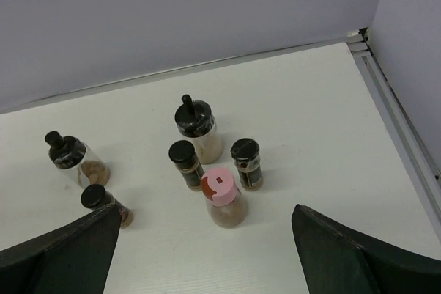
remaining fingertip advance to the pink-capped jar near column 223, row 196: 14.6 cm
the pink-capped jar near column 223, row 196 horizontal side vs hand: right
